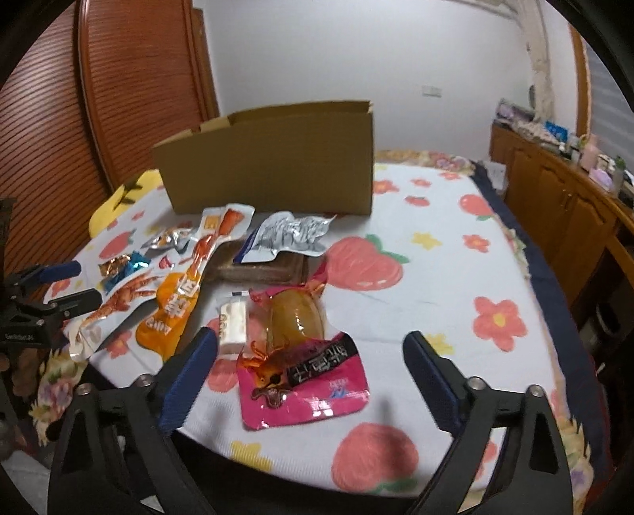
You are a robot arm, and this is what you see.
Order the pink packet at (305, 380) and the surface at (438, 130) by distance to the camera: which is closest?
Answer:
the pink packet at (305, 380)
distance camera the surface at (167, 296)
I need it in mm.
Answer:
approximately 186 millimetres
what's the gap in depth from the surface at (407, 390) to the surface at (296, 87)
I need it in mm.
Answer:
approximately 1575 millimetres
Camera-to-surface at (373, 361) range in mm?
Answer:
approximately 147 millimetres
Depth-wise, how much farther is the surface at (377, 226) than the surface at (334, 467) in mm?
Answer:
approximately 168 millimetres
